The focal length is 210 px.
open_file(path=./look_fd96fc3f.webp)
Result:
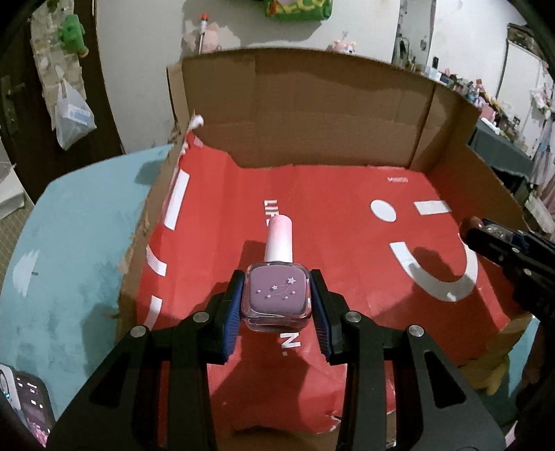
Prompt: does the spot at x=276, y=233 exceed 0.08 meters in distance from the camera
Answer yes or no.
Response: Yes

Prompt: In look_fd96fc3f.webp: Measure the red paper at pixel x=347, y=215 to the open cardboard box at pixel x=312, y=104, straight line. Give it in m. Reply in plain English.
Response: Roughly 0.118 meters.

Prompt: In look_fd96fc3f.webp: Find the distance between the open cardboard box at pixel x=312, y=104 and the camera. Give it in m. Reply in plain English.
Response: About 0.193 meters.

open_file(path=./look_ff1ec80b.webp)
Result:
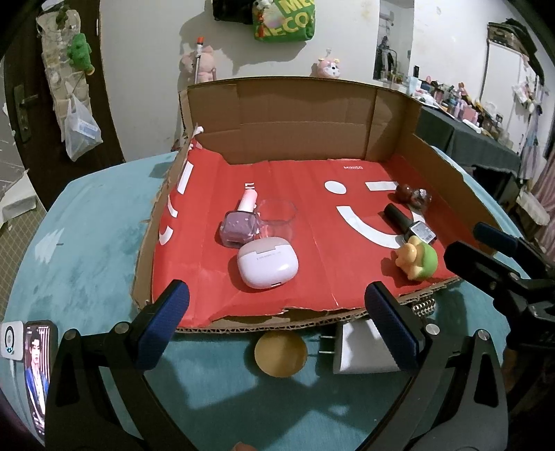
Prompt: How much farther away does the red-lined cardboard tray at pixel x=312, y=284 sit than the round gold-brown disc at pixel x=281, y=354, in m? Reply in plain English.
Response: The red-lined cardboard tray at pixel x=312, y=284 is farther by 0.053 meters.

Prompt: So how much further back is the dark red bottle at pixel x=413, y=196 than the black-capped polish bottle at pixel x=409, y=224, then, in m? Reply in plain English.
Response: Something like 0.042 meters.

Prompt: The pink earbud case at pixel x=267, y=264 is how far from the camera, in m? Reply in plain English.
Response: 0.172 meters from the camera.

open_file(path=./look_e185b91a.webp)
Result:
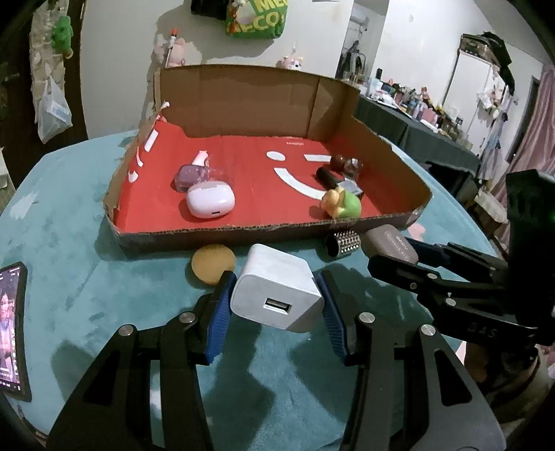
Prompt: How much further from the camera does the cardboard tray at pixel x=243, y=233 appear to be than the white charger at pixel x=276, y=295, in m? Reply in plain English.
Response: Estimated 0.078 meters.

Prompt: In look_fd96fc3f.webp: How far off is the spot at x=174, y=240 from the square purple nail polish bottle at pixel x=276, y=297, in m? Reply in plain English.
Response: approx 0.085 meters

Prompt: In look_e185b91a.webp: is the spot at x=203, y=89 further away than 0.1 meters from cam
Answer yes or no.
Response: Yes

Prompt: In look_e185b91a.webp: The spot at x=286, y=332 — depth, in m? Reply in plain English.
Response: 0.154 meters.

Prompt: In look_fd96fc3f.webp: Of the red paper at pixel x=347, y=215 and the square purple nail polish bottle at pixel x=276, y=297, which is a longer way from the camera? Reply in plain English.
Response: The red paper.

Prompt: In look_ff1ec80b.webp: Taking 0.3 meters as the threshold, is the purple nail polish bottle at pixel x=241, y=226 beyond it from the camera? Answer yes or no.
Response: No

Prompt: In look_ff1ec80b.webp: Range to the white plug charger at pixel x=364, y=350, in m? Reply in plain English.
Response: Its depth is about 0.123 meters.

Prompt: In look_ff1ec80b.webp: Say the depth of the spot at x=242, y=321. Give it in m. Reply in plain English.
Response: The spot at x=242, y=321 sits about 0.140 meters away.

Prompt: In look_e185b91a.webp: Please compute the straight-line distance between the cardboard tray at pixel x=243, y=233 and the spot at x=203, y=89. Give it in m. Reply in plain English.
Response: Just about 0.277 meters.

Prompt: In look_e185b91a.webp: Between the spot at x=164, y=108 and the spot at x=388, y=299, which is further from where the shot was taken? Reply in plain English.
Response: My answer is the spot at x=164, y=108.

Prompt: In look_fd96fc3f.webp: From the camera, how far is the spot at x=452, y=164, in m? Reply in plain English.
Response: 0.230 meters, roughly.

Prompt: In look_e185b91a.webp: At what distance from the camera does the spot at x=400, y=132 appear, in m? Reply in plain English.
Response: Approximately 0.889 meters.

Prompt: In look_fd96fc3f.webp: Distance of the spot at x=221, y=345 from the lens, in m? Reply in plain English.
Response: Looks like 0.068 meters.

